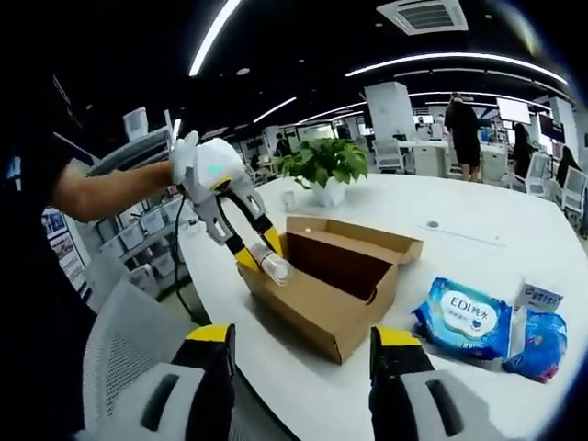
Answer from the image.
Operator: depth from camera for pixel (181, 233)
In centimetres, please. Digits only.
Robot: 116.9
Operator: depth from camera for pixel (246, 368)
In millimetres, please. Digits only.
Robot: 265
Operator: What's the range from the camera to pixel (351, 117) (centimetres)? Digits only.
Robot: 523.0
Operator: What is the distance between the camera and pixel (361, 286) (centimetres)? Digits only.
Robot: 34.9
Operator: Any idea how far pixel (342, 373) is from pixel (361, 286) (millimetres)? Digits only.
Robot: 170
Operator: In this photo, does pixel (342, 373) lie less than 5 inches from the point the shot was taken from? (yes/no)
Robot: No.
